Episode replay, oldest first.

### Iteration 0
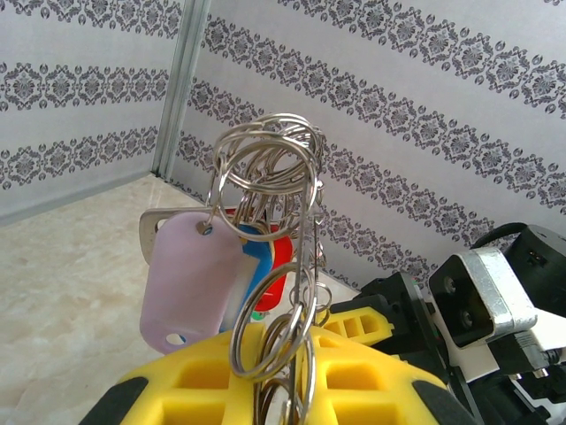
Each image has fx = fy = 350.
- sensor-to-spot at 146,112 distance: 77.2 centimetres
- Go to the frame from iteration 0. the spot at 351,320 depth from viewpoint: 20.6 centimetres

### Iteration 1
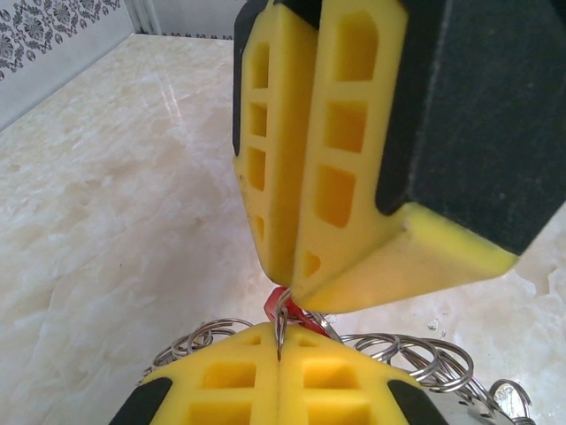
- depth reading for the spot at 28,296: 29.3 centimetres
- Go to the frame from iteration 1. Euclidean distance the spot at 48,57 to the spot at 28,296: 43.6 centimetres
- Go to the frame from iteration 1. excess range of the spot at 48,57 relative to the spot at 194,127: 11.4 centimetres
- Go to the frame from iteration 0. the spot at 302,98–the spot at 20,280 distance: 57.5 centimetres
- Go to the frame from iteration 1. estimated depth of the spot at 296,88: 7.4 centimetres
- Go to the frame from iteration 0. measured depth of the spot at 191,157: 87.3 centimetres
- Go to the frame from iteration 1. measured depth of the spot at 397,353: 23.8 centimetres
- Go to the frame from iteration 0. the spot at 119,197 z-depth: 71.6 centimetres
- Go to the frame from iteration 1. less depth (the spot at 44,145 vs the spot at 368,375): the spot at 368,375
